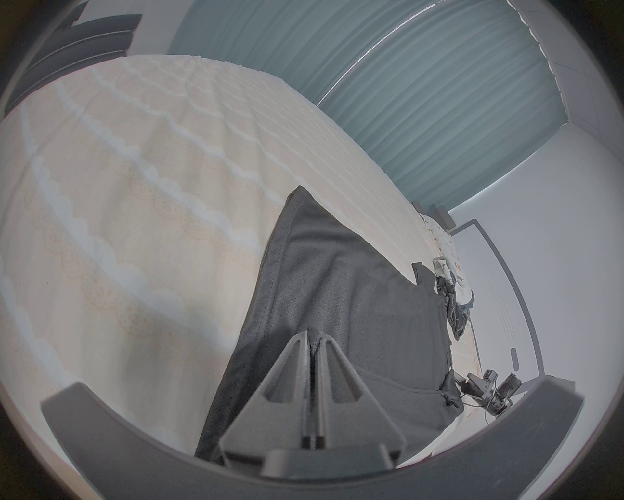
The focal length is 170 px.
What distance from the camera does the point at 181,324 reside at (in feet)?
0.270

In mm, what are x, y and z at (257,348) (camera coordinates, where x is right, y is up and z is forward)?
(-37, -67, 102)

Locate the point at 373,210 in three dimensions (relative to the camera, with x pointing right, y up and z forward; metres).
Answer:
(0.160, 0.101, 0.419)

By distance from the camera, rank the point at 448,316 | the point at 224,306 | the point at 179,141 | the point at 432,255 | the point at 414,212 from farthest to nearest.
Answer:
the point at 414,212, the point at 432,255, the point at 448,316, the point at 179,141, the point at 224,306

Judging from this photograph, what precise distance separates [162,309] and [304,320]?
0.105 m

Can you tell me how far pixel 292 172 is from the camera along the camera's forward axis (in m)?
0.246

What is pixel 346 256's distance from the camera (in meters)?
0.221

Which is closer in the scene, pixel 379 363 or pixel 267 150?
pixel 379 363

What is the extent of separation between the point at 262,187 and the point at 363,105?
4.696 ft

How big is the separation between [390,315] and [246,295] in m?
0.208

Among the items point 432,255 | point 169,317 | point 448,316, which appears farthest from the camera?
point 432,255

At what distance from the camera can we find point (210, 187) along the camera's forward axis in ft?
0.460

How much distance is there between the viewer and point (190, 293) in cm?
9.5

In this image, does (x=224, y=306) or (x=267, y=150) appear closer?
(x=224, y=306)

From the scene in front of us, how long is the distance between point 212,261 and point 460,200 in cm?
229.2

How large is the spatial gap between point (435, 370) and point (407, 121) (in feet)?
5.290

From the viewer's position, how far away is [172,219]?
0.345 feet

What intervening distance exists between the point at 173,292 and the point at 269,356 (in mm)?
77

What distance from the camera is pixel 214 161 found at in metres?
0.156

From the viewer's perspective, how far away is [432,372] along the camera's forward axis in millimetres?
253

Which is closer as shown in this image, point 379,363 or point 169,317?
point 169,317

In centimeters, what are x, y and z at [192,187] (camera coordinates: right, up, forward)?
(-10.8, 5.6, 12.8)

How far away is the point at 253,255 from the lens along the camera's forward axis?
0.140 metres
